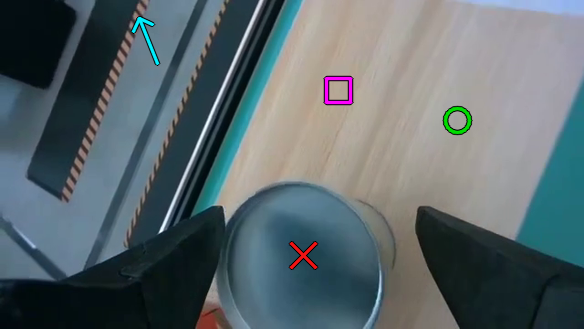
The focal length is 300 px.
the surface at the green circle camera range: 0.187 metres
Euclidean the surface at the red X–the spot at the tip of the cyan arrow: 2.116 metres
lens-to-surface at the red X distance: 0.116 metres
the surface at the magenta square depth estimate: 0.219 metres
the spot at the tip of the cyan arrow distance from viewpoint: 1.767 metres
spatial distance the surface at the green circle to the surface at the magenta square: 0.083 metres
